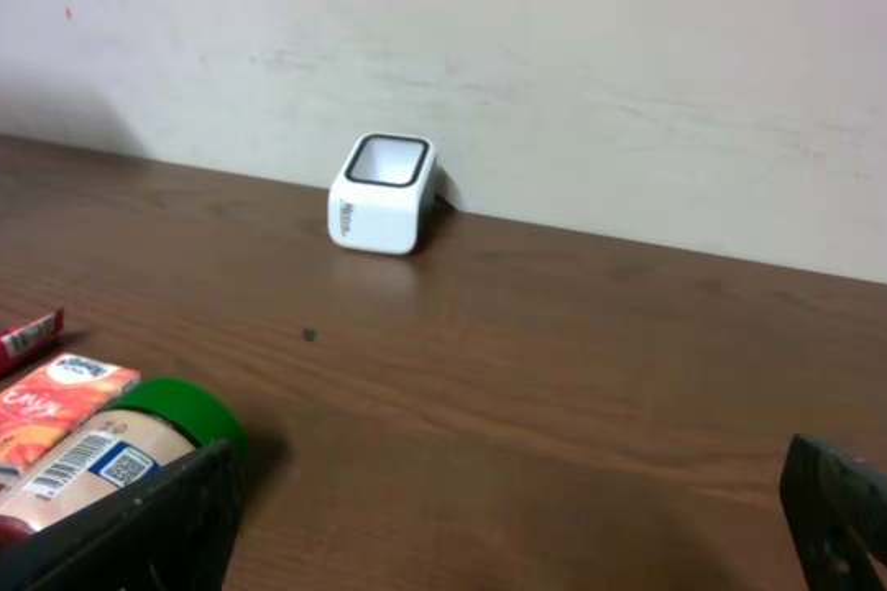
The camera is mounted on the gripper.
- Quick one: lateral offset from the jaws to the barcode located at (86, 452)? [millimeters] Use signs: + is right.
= -168
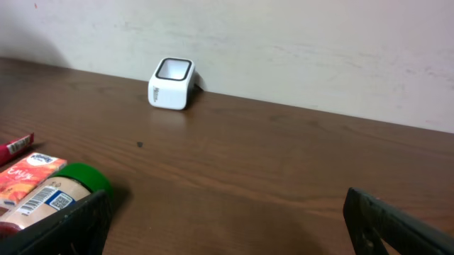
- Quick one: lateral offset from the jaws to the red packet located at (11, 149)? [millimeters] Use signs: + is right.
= -311
